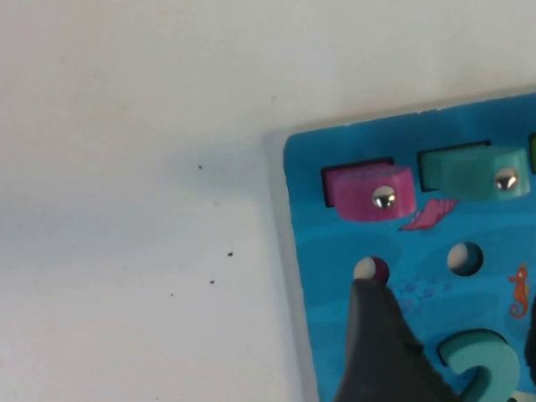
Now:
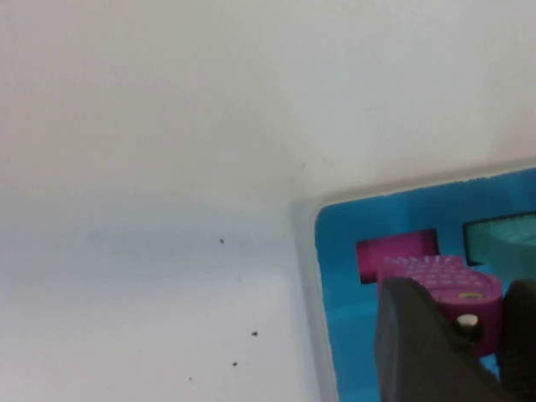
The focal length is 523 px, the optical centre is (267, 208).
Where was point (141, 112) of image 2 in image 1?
[126, 47]
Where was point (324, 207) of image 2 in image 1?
[292, 136]
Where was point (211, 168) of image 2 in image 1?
[190, 100]
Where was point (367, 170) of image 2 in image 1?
[332, 103]
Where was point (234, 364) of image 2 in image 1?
[212, 282]
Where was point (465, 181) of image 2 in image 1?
[419, 112]
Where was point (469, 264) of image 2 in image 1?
[422, 190]
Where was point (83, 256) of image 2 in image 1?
[74, 180]
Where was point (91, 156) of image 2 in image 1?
[81, 87]
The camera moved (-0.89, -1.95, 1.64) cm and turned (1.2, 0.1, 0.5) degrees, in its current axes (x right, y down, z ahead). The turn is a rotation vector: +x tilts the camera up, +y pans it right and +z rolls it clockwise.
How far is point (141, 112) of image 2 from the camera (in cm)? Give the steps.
In image 1: (126, 47)
Lens distortion: small
Without the rotation = (126, 47) rotated by (-1.2, -0.1, -0.5) degrees = (125, 60)
Disparity in y = 60 - 112 = -52 px
Pixels from centre = 60 - 208 = -148 px
Depth = (focal length * move down - pixels from centre * move ahead) / disparity = (523 * (-1.95) - (-148) * 1.64) / (-52) = (-1019.85 - (-242.72)) / (-52) = -777.13 / (-52) = 14.9 cm
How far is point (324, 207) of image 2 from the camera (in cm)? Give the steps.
In image 1: (292, 136)
Lens distortion: small
Without the rotation = (292, 136) rotated by (-1.2, -0.1, -0.5) degrees = (290, 147)
Disparity in y = 147 - 207 = -60 px
Pixels from centre = 147 - 208 = -61 px
Depth = (focal length * move down - pixels from centre * move ahead) / disparity = (523 * (-1.95) - (-61) * 1.64) / (-60) = (-1019.85 - (-100.04)) / (-60) = -919.81 / (-60) = 15.3 cm
